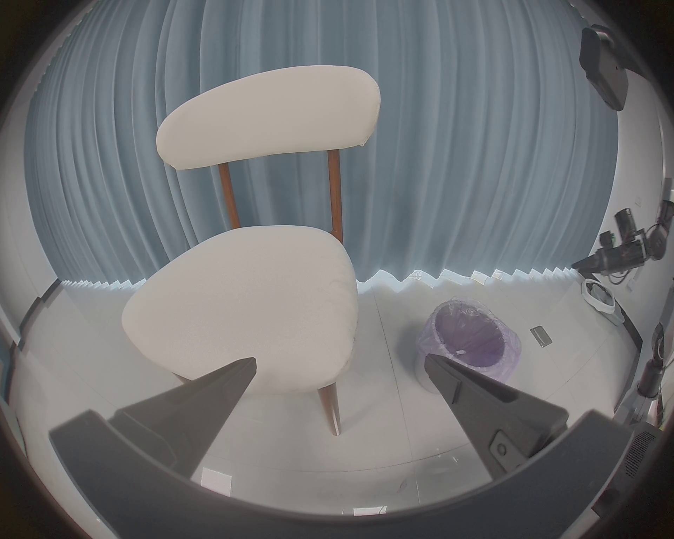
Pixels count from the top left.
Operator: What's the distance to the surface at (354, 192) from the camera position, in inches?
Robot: 27.2 in
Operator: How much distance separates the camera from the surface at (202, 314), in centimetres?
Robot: 21.2 cm
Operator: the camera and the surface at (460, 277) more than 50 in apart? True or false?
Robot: false
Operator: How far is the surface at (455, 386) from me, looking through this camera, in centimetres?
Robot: 6.3 cm
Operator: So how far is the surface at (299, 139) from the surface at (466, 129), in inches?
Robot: 27.5 in
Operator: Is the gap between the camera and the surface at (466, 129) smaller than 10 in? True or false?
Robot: false
